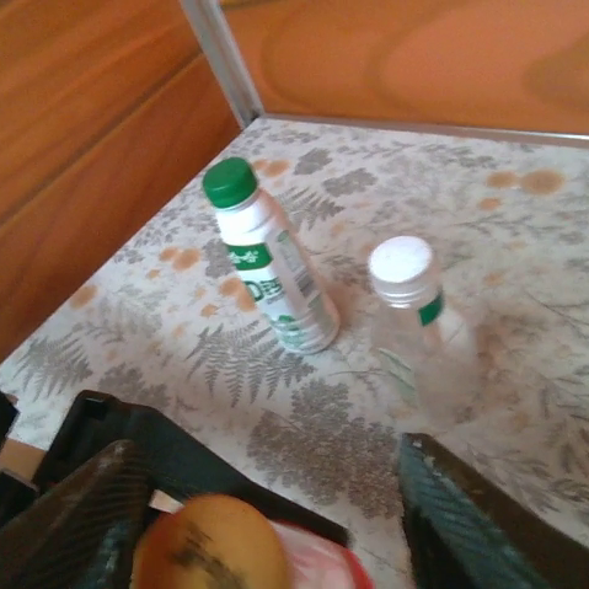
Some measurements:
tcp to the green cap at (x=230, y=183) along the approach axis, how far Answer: roughly 27.4 centimeters
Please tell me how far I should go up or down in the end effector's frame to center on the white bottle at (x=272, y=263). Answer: down: 7.6 centimeters
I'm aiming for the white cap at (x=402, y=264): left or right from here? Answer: right
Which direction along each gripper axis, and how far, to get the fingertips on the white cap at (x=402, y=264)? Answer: right: 8.0 centimeters, down: 3.7 centimeters, forward: 18.9 centimeters
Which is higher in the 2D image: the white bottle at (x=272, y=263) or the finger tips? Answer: the white bottle at (x=272, y=263)
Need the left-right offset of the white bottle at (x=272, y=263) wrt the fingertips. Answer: right: 0.6 centimeters
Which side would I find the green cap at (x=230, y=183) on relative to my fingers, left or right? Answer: left
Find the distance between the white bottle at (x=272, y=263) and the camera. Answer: roughly 38.3 centimeters
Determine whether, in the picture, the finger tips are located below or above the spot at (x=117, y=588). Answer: above
